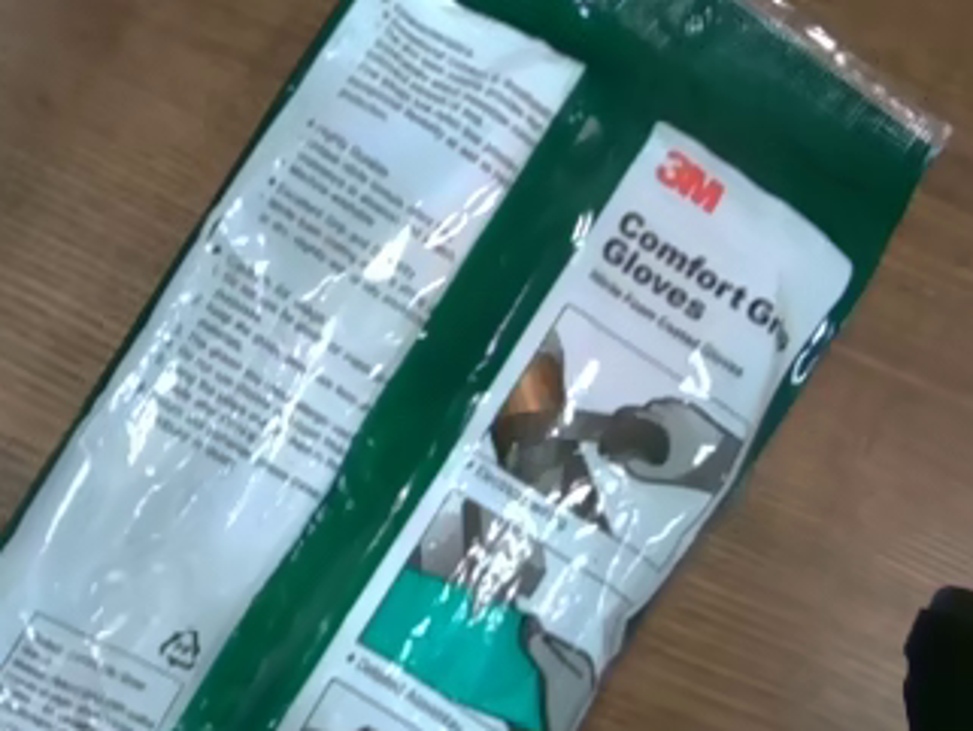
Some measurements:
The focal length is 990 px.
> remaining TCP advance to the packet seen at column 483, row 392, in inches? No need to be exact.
5 in
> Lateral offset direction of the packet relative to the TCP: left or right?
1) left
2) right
2
